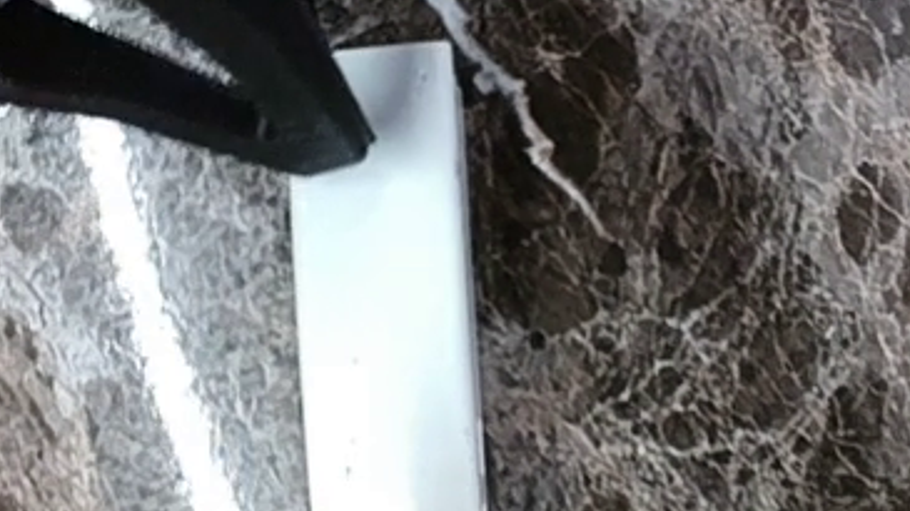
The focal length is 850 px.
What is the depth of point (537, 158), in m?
0.163
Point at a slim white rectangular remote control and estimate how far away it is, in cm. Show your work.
Location: (382, 223)
Opposite edges: (305, 413), (480, 402)
Size in the image = sqrt((480 - 305)**2 + (413 - 402)**2) = 175 px
True size ~ 2.9 cm
Depth = focal length * true size / size in the image = 850 * 2.9 / 175 = 14.1 cm
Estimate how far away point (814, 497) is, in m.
0.151
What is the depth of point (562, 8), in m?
0.166
